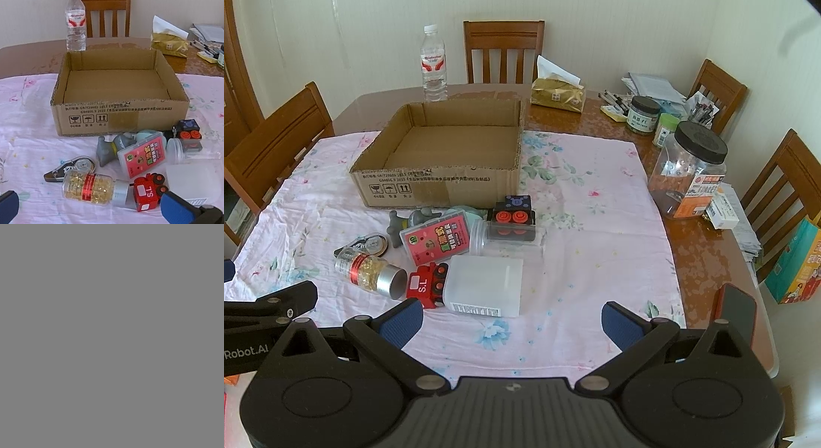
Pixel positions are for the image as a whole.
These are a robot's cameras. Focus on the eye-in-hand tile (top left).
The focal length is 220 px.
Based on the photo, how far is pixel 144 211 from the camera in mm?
301

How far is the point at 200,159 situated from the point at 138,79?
0.27 metres

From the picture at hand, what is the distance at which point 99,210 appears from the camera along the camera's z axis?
0.30 metres

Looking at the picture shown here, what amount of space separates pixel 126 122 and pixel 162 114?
71 millimetres

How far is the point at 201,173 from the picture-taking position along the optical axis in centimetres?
31.3

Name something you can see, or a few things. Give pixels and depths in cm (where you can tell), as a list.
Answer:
- capsule bottle (93,189): 28.5 cm
- black block (188,129): 38.8 cm
- correction tape (68,166)
- empty cardboard box (119,109): 38.3 cm
- water bottle (76,21)
- pink card box (142,157): 34.6 cm

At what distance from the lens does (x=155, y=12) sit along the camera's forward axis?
1411mm

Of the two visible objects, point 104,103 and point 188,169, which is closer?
point 188,169

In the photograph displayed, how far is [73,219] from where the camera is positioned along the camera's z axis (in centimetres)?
28.6

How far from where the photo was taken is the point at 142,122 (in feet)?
1.33

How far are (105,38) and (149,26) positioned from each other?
2.539 ft

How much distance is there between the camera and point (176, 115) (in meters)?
0.40

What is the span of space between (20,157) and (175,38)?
24.27 inches

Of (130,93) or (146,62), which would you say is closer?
(130,93)

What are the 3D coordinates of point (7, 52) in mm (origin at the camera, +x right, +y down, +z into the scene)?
(-401, -248, 768)

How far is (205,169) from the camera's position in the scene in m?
0.32

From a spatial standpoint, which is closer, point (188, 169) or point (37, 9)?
point (188, 169)

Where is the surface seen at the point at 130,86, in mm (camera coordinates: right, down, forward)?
(47, -64, 542)
